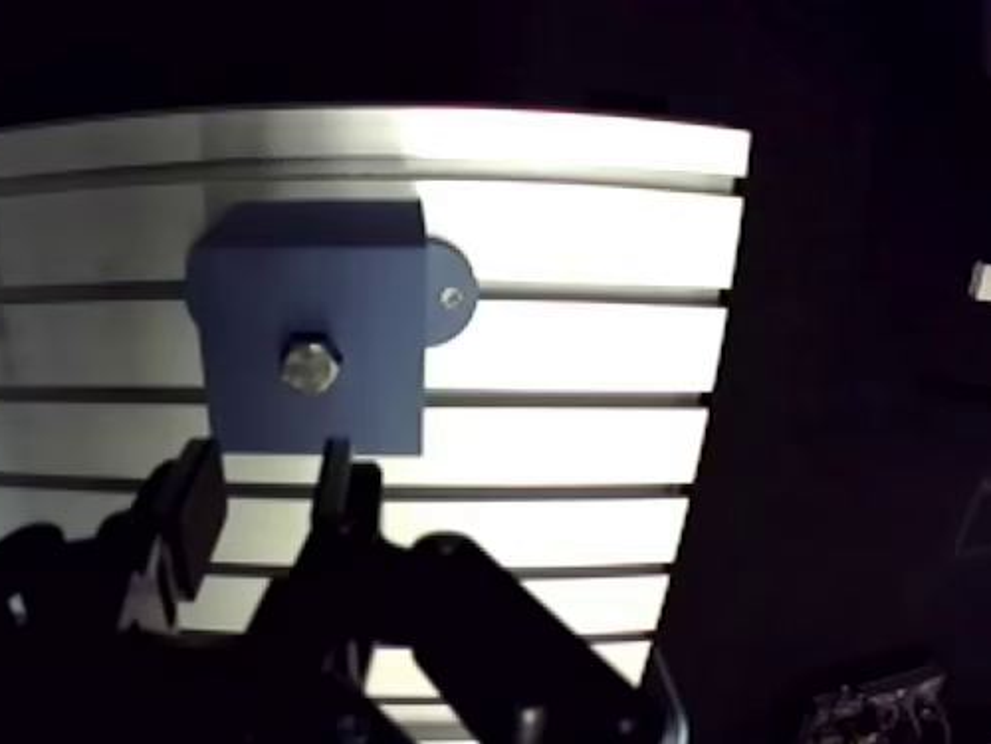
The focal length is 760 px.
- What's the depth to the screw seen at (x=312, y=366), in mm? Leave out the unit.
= 240
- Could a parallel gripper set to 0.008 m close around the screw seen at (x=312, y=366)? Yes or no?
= no
